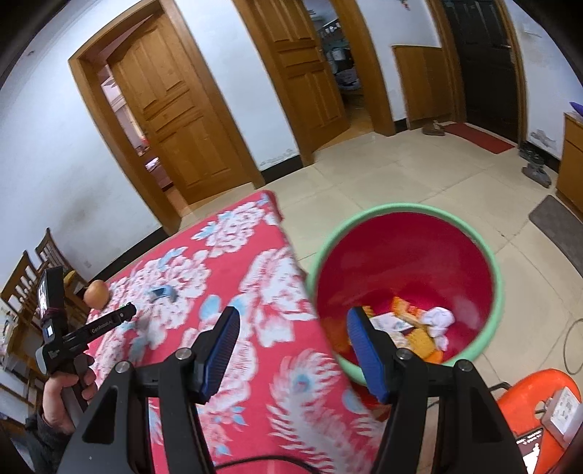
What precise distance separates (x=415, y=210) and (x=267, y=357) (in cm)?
26.6

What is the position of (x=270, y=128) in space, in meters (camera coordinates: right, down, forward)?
(-0.167, -0.949, 1.513)

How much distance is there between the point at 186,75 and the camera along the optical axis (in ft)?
3.960

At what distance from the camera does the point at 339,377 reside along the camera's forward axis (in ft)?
0.522

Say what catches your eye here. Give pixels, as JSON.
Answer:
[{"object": "orange stool", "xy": [528, 419]}]

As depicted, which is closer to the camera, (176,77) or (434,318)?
(434,318)

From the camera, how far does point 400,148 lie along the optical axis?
1.527m

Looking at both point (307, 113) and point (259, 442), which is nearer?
point (259, 442)

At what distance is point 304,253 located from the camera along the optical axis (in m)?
1.086

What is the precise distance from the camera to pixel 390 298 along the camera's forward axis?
0.421 meters

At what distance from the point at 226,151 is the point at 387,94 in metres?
1.540

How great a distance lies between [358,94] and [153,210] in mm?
3187

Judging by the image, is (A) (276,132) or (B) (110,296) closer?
(B) (110,296)

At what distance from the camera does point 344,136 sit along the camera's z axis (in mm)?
2041

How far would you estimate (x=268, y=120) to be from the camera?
146.5 cm

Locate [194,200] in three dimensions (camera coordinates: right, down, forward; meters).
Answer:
(-1.006, -0.548, 2.107)

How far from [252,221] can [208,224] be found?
0.114 m

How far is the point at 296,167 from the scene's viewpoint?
176.4 centimetres
